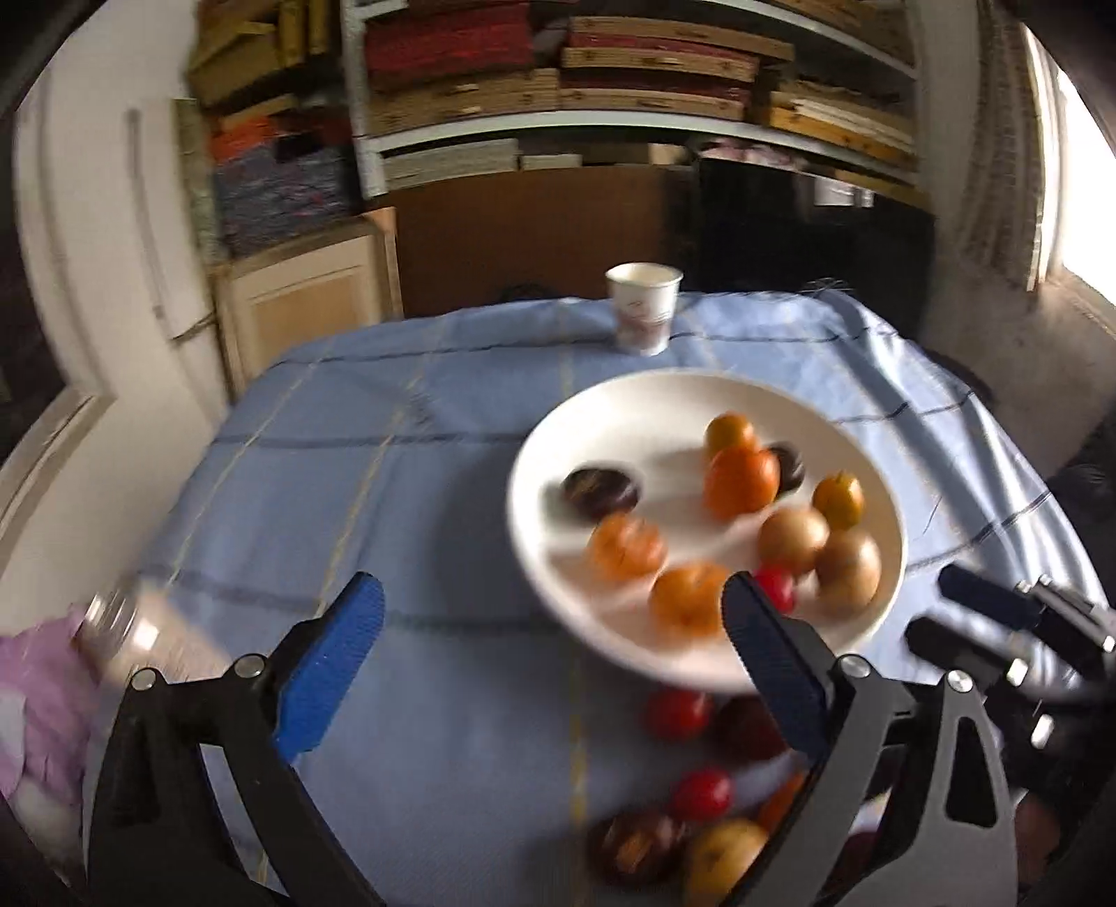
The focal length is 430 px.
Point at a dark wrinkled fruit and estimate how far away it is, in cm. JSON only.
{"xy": [598, 492], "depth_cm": 25.4}
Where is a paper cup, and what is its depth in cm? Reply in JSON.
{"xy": [645, 291], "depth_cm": 38.5}
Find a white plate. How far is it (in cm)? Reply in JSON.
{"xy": [645, 423], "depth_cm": 32.6}
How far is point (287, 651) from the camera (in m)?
0.07
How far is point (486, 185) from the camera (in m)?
1.01
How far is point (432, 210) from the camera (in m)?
1.04
